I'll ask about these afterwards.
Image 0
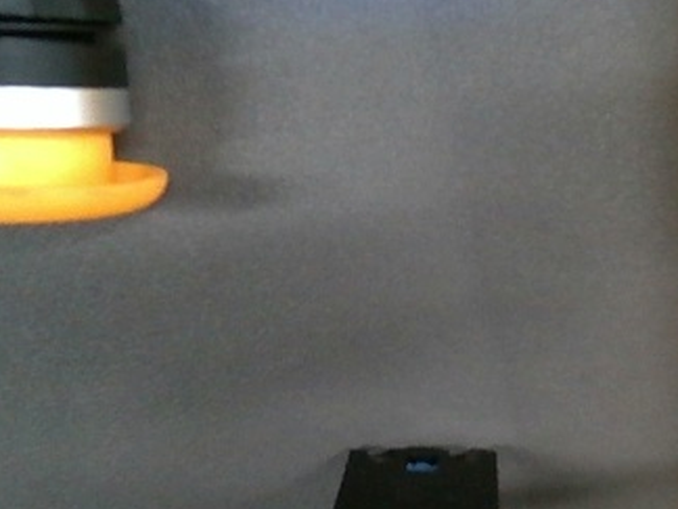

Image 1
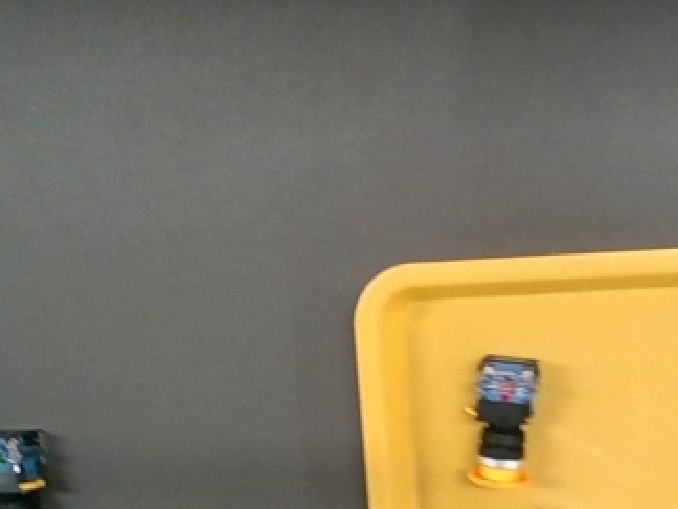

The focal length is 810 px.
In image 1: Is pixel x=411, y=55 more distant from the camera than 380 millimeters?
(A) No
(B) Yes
B
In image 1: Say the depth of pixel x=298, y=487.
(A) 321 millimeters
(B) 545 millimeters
B
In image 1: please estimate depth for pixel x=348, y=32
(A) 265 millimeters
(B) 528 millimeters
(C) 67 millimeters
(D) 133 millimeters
B
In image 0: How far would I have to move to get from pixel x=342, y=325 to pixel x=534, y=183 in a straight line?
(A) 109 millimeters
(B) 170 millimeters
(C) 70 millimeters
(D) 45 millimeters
D
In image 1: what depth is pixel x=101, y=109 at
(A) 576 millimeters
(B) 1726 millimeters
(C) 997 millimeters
A
